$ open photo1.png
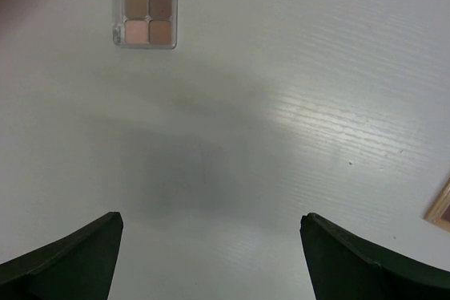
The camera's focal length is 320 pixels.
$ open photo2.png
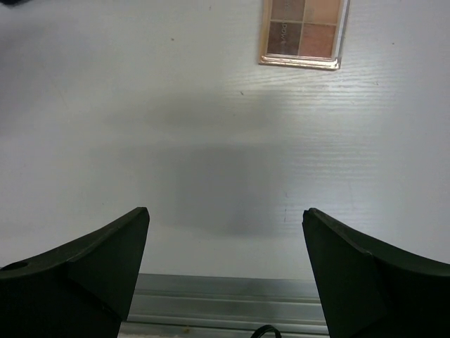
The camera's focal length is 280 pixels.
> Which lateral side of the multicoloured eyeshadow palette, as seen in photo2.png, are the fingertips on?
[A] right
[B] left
[B] left
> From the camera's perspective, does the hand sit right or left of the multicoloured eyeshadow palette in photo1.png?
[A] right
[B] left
[A] right
